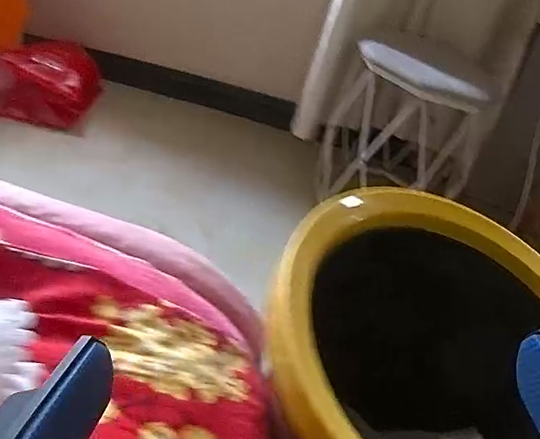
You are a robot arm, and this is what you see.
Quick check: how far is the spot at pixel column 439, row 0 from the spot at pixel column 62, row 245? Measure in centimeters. 114.8 centimeters
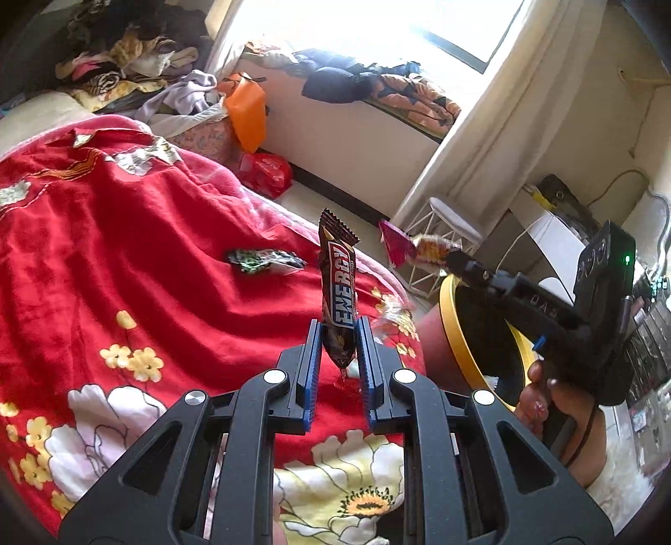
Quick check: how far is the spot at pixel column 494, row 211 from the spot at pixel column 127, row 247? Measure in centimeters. 148.6 centimeters
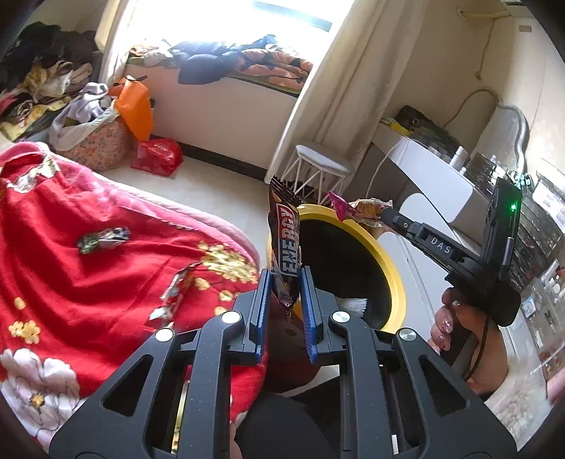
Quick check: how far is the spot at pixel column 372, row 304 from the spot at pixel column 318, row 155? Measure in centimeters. 82.2 centimeters
